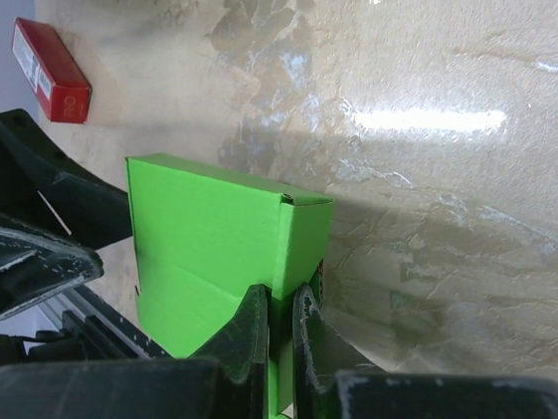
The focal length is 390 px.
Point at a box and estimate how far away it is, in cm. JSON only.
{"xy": [60, 85], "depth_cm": 42.3}
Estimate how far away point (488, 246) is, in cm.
15.9
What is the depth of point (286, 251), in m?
0.126
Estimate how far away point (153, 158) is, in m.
0.200
